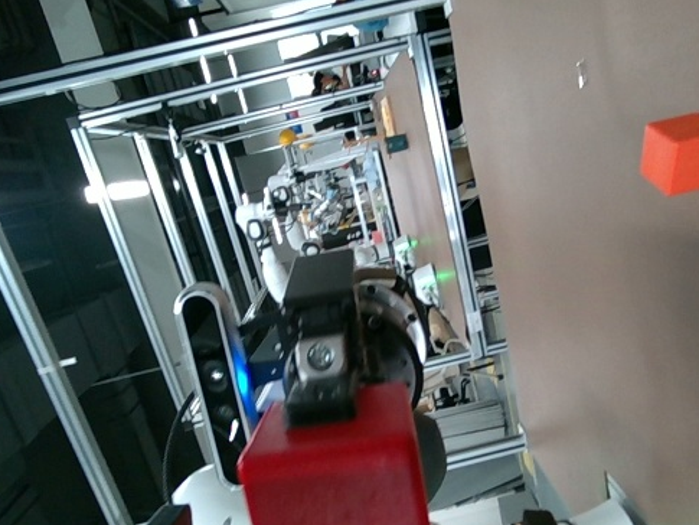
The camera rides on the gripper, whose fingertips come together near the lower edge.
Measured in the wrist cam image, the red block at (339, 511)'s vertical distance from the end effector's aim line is 1.0 cm up.
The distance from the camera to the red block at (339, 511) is 14.7 cm.
